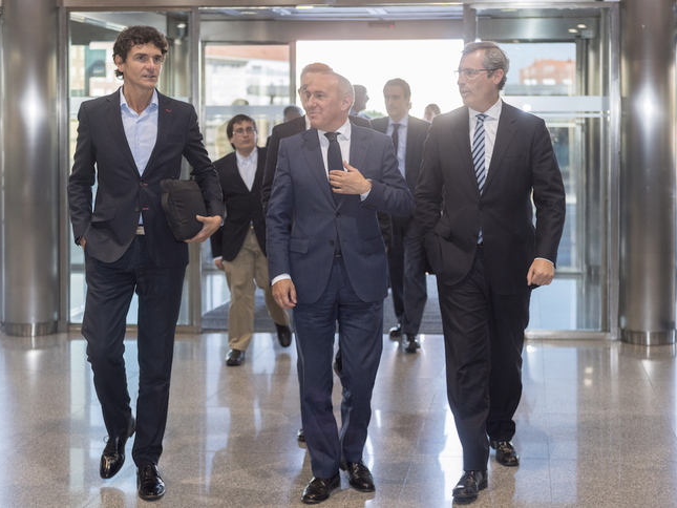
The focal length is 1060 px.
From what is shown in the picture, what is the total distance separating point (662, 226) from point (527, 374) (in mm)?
1867

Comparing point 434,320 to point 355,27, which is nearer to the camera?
point 434,320

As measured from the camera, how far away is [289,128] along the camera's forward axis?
5.87 meters

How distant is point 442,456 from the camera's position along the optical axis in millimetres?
5036

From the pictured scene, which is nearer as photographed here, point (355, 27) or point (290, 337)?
point (290, 337)

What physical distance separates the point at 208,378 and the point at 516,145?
3.25 meters

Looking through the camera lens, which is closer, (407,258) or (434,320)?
(407,258)

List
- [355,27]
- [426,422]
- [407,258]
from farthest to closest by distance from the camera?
[355,27] > [407,258] > [426,422]

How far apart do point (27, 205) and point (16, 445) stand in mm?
3684

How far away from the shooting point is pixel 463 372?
4.45 meters

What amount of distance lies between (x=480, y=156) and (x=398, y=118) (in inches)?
127

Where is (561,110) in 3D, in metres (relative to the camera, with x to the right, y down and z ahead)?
(1.79, -1.15, 8.50)

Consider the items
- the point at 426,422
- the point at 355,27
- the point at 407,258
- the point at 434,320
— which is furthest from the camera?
the point at 355,27

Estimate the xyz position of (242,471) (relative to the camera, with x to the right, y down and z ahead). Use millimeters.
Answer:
(-433, 987, 4803)

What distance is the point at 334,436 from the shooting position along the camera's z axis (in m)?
4.39

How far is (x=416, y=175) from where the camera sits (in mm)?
7493

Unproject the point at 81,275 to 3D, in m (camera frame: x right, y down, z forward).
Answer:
(-2.21, 0.18, 9.11)

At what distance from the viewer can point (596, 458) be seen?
497 centimetres

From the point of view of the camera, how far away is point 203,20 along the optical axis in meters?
12.2

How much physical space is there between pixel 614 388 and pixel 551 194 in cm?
253

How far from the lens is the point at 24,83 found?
28.0ft

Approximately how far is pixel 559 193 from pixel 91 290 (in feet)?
6.64

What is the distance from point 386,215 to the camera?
636 cm
